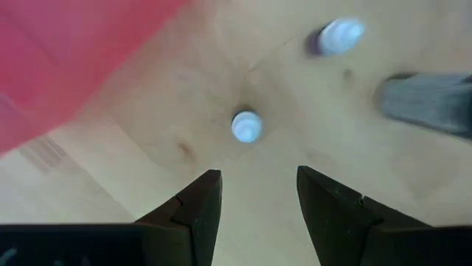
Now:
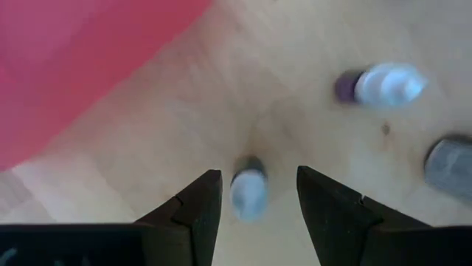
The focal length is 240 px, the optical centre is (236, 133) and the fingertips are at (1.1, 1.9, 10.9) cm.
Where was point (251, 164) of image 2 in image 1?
[245, 111]
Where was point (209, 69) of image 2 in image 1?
[203, 37]
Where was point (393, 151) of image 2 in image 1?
[354, 90]
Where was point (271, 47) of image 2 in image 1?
[251, 15]
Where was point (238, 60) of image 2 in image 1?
[226, 27]
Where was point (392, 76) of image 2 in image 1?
[340, 27]
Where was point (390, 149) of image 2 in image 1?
[352, 89]
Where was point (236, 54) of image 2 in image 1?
[224, 22]
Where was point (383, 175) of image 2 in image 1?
[348, 110]
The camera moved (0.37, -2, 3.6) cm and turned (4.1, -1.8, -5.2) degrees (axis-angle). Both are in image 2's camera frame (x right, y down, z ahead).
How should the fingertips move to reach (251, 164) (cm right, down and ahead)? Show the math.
Same point in image 1: (245, 111)
Lens distortion: small
Without the rotation = (245, 111) rotated by (-4.1, 1.8, 5.2) degrees = (254, 129)
Disparity in y = 129 - 164 = -35 px
Pixels from centre = 129 - 133 = -4 px
Depth = (focal length * move down - pixels from centre * move ahead) / disparity = (240 * (-2) - (-4) * 3.6) / (-35) = (-480 - (-14.4)) / (-35) = -465.6 / (-35) = 13.3 cm
Right of the camera = (x - centre x) * depth / focal length = (251 - 236) * 13.3 / 240 = 0.8 cm
Down from the camera = (y - centre y) * depth / focal length = (164 - 133) * 13.3 / 240 = 1.7 cm
From the fingertips = (right, down, depth) - fingertips = (0.8, 1.7, 13.3) - (1.1, 1.9, 10.9) = (-0.3, -0.2, 2.4) cm
Between the fingers? no
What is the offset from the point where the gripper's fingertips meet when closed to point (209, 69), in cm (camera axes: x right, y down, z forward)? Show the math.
Same point in image 1: (203, 37)
Lens distortion: small, but the parallax is too slight for a reliable depth
Depth: about 13.0 cm
Right of the camera = (x - centre x) * depth / focal length = (209 - 236) * 13.0 / 240 = -1.5 cm
Down from the camera = (y - centre y) * depth / focal length = (69 - 133) * 13.0 / 240 = -3.5 cm
From the fingertips = (right, down, depth) - fingertips = (-1.5, -3.5, 13.0) - (1.1, 1.9, 10.9) = (-2.6, -5.4, 2.1) cm
Between the fingers? no
